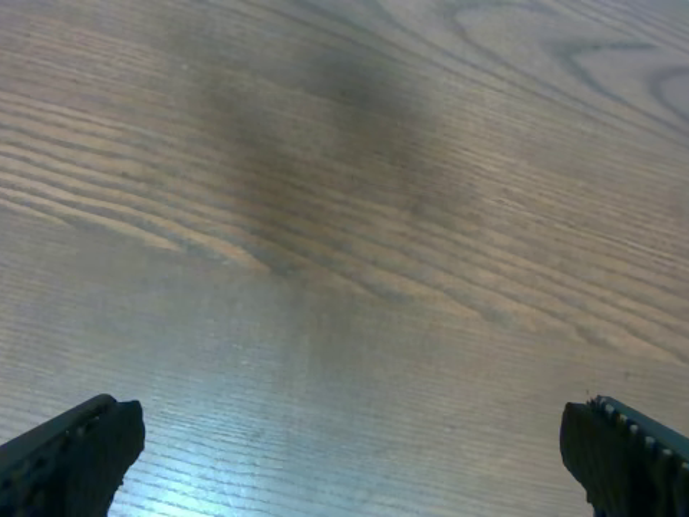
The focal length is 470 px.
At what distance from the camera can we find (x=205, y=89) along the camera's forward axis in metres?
0.346

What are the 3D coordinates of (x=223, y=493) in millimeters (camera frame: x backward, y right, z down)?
(-300, -78, 151)

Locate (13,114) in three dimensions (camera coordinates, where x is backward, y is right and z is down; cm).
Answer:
(-32.1, -22.6, -9.9)

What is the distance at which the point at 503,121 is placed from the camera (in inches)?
15.10

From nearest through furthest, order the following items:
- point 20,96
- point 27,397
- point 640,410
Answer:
point 27,397
point 20,96
point 640,410

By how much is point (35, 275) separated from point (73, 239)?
0.032 m

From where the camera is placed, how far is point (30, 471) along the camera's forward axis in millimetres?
69

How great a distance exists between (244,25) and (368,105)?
0.113 m

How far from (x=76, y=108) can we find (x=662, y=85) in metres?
0.491

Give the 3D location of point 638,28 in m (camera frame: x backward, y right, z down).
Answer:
(-0.425, 0.274, -0.215)

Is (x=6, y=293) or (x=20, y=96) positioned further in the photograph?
(x=20, y=96)

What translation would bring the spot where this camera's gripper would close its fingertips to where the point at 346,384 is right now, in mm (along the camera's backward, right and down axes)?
(-229, 0, 54)

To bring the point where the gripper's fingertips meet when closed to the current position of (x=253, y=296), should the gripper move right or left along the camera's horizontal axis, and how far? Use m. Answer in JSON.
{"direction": "left", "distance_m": 0.064}

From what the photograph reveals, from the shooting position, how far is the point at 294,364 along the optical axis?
1.054 ft

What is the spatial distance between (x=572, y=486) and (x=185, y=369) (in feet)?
0.952

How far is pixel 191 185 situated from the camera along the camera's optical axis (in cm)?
33.2

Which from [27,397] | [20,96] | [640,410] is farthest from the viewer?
[640,410]

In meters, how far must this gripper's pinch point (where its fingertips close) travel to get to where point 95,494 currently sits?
0.049

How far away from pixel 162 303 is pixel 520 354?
0.261 meters

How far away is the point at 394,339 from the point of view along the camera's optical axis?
0.335 meters

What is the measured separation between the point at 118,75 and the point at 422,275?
26.4cm

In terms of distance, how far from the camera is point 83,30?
339 mm

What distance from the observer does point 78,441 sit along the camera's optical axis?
80 mm

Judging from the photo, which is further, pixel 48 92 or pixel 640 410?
pixel 640 410

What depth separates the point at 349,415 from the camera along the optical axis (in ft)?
1.053

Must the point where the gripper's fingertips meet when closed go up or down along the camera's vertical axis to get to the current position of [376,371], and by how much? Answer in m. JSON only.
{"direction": "down", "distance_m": 0.046}

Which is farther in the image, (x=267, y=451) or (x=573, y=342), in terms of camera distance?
(x=573, y=342)
